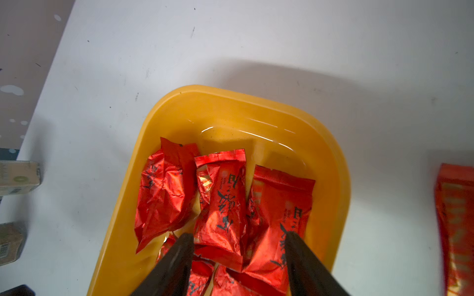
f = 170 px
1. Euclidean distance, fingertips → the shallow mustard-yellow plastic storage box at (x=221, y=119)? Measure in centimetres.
~11.3cm
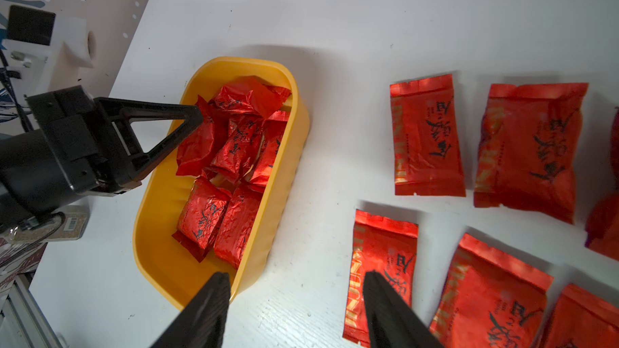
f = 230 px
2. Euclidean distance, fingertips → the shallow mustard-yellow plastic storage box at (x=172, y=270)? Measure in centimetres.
~21.4cm
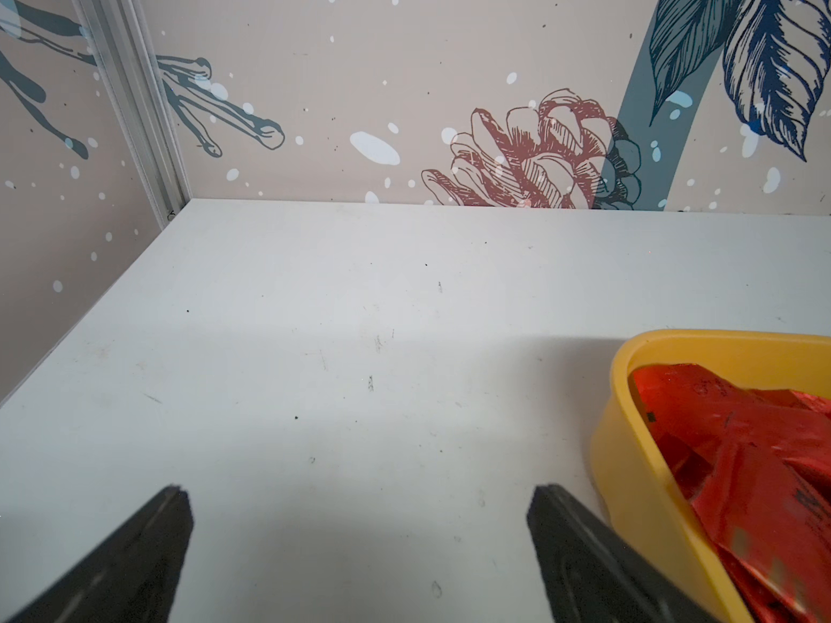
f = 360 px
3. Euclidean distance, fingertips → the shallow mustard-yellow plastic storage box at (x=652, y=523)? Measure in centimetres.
~12.3cm
